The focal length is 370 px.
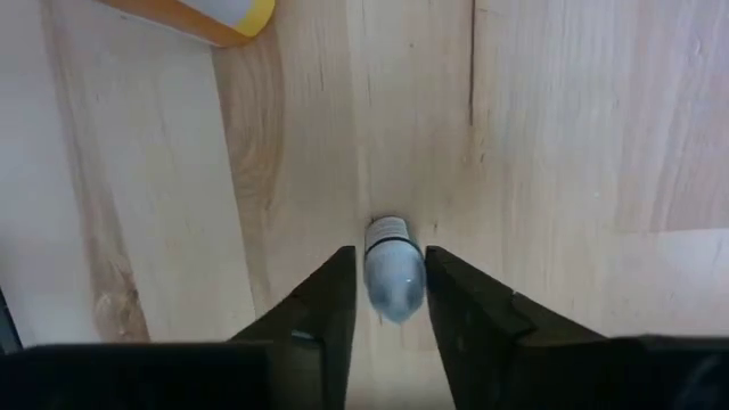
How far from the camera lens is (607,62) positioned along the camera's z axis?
0.115m

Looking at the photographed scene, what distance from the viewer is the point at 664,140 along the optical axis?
0.122 m

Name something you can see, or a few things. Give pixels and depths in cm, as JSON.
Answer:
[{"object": "yellow-capped bottle", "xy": [195, 17], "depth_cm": 8.3}]

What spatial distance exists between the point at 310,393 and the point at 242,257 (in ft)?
0.311

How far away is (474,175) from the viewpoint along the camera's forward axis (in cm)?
12.6

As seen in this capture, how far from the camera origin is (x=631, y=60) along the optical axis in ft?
0.378

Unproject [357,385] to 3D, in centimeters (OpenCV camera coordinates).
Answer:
(-0.2, 7.4, 15.1)

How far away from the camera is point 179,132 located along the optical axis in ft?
0.404

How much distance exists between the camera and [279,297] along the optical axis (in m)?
0.140

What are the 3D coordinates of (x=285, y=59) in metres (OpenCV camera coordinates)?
(-0.024, -0.045, 0.116)

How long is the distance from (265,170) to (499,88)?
0.081 m

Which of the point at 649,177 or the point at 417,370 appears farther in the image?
the point at 417,370

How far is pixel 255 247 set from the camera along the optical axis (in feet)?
0.441

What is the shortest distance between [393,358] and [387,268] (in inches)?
2.47

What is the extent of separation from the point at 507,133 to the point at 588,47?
3.5 cm

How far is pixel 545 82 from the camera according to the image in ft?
0.385

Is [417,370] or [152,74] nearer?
[152,74]
